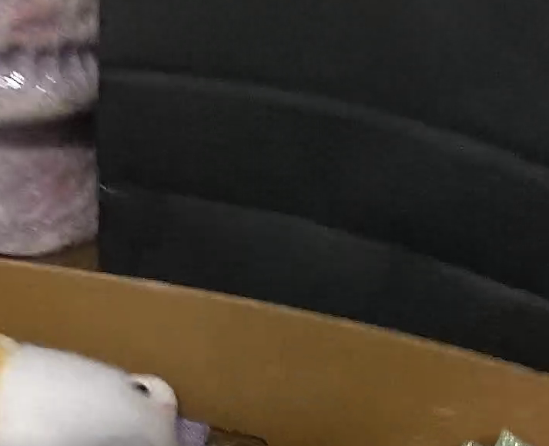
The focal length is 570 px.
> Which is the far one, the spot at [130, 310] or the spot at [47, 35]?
the spot at [47, 35]
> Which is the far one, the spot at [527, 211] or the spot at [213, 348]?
the spot at [527, 211]
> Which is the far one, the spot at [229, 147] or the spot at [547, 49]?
the spot at [229, 147]
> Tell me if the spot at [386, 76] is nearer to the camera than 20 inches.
yes
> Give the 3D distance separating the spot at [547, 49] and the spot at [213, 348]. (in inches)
7.2 inches
